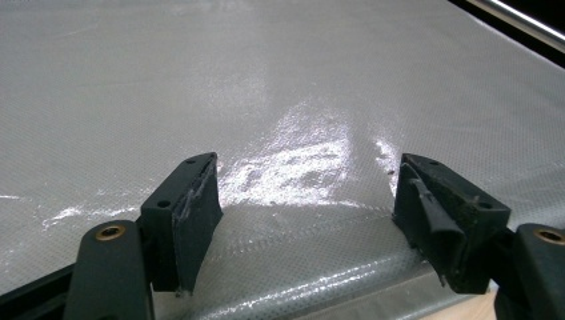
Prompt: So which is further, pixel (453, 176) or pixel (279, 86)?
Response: Pixel (279, 86).

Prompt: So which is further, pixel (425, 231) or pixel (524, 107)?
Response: Pixel (524, 107).

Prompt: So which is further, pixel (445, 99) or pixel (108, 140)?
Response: Pixel (445, 99).

